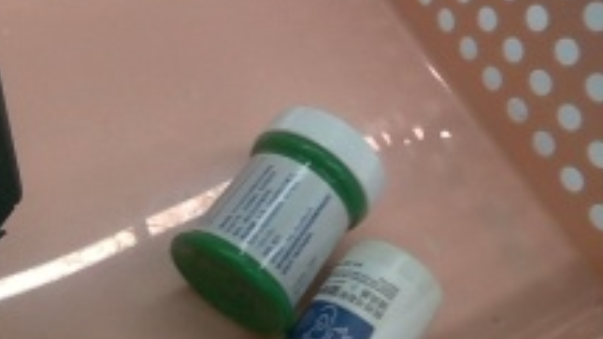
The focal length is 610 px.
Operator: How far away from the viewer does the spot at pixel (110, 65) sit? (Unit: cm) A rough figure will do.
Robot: 22 centimetres
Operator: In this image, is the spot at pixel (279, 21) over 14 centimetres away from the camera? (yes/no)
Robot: yes
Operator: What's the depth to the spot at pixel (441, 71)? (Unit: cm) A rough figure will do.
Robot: 24 centimetres
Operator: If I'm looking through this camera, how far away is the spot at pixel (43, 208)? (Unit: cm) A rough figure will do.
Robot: 19 centimetres
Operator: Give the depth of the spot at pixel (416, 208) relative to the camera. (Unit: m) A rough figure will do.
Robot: 0.21 metres
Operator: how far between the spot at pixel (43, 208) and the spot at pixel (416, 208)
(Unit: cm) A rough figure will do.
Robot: 12 centimetres
